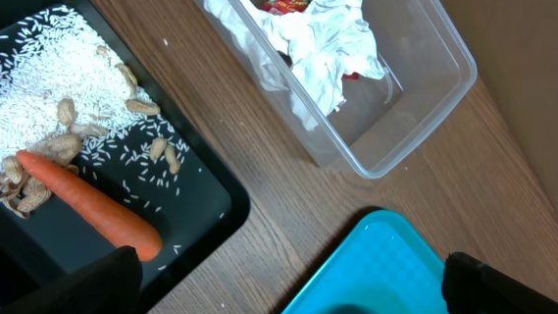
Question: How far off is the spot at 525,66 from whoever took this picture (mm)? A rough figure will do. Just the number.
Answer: 405

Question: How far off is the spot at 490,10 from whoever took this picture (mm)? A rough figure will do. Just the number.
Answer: 400

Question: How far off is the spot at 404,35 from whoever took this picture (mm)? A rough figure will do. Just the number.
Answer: 360

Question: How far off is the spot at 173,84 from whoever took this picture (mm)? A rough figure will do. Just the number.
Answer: 322

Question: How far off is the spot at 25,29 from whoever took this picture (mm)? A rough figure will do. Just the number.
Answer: 284

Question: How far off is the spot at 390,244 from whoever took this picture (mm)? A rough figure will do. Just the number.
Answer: 386

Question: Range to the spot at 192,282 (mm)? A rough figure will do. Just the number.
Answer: 314

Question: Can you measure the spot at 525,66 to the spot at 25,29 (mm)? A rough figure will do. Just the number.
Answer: 563

